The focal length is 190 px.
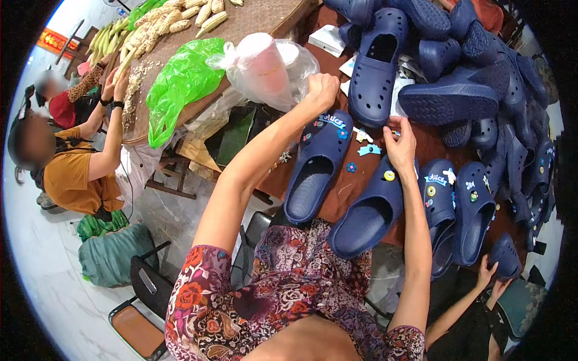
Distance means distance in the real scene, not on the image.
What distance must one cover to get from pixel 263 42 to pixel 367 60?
0.268m

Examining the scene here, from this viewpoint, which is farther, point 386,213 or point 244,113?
point 244,113

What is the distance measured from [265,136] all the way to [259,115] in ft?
0.542

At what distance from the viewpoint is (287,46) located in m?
0.354

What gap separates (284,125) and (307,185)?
16.3 cm

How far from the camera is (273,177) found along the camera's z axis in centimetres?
46.7

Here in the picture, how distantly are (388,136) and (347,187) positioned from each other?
0.160m

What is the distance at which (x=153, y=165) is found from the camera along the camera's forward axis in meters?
0.720

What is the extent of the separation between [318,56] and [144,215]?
183.4 centimetres

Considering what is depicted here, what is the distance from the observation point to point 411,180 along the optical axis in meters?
0.311

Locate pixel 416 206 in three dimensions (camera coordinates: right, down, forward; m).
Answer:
(0.260, 0.057, 0.304)

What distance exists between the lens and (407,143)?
1.049 feet

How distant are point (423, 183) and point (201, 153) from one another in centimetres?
60.6

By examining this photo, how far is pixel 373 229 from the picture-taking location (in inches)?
15.59

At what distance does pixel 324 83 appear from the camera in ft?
1.168

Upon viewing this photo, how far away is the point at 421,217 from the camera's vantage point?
299 mm

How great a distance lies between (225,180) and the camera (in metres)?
0.277

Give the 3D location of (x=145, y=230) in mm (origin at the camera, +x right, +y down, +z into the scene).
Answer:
(-1318, 489, 1298)

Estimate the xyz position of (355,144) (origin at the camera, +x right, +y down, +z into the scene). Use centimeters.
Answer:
(17.3, -8.4, 44.4)
